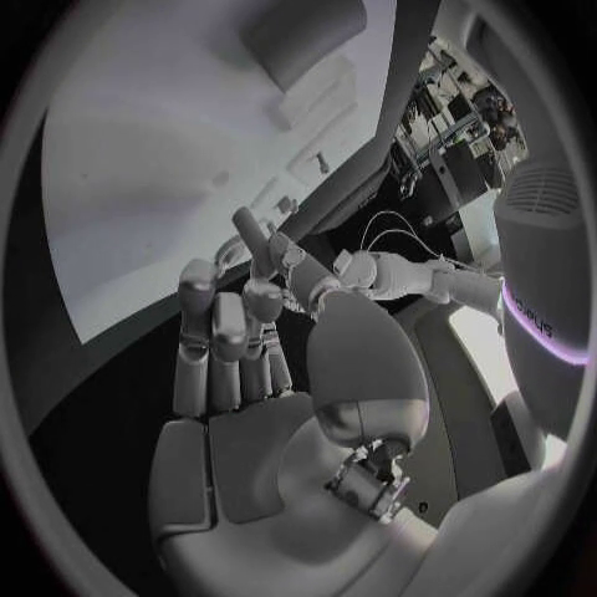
(1) Tell me by how much point (417, 322) is farther from the camera than point (362, 188). [centimeters] Reply in plain English.
Solution: About 168.0 centimeters further away.
(2) Tell me by how much point (295, 233) is farther from the camera than point (336, 122). [centimeters] Reply in plain English.
Solution: About 42.7 centimeters further away.
(3) Tell me by how much point (152, 295) is farther from the camera than point (159, 246). [centimeters] Reply in plain English.
Solution: About 5.6 centimeters further away.
(4) Does point (154, 302) sit beyond the 14 centimeters mark from the camera?
Solution: yes
(5) How much distance lies between point (336, 122) and point (154, 302), point to point (centimeters)? Reply in plain English.
Solution: My estimate is 33.2 centimeters.
